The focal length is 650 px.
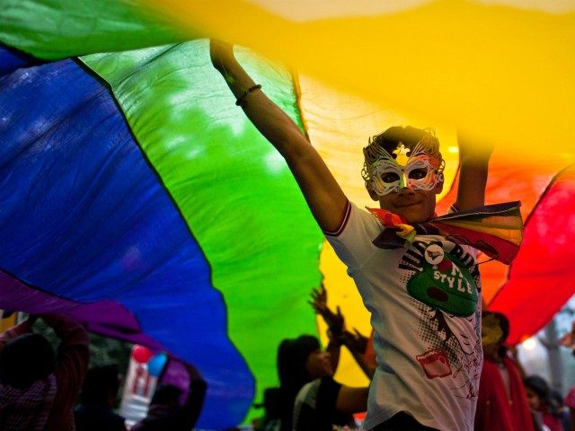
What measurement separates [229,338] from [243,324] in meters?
0.17

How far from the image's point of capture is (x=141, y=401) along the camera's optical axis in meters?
7.95

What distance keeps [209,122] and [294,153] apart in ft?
2.94

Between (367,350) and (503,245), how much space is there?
1.46 m

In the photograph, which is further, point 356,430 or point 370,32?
point 356,430

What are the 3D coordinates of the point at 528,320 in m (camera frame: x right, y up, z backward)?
(1.59, -0.69, -4.30)

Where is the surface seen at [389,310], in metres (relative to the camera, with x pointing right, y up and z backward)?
(0.26, -0.24, -1.68)

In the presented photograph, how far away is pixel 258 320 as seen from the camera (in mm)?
3873

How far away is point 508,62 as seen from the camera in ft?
6.00

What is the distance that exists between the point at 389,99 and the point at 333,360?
5.03 feet

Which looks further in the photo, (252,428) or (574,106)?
(252,428)

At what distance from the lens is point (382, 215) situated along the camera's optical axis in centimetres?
171

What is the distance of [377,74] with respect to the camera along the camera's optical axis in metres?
1.92

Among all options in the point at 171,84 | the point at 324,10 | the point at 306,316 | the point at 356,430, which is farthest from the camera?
the point at 306,316

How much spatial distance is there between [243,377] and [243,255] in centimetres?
124

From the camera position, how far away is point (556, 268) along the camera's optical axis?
3.74m

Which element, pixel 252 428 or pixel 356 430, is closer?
pixel 356 430

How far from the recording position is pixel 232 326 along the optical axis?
386cm

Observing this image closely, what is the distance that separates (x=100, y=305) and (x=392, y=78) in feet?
6.46

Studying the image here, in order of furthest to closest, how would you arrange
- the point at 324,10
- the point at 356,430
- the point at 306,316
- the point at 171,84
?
the point at 306,316
the point at 356,430
the point at 171,84
the point at 324,10

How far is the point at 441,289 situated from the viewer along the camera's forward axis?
168 centimetres

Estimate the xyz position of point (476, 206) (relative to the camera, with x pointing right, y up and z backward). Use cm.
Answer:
(59, 3, -205)

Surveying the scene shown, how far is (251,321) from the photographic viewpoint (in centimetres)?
385
